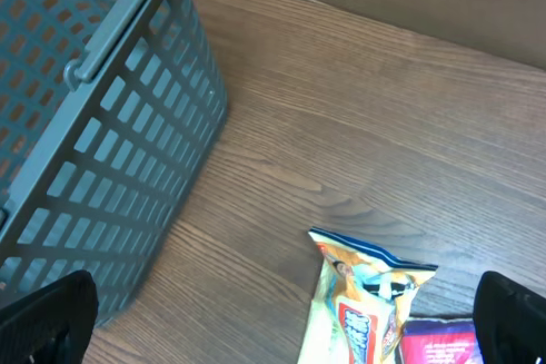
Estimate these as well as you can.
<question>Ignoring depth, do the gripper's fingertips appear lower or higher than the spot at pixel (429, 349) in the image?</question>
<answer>higher</answer>
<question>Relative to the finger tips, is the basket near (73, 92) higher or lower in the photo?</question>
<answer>higher</answer>
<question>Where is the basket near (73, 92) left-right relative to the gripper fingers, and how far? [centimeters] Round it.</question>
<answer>left 13</answer>
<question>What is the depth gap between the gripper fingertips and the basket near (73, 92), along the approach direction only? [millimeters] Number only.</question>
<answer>153</answer>
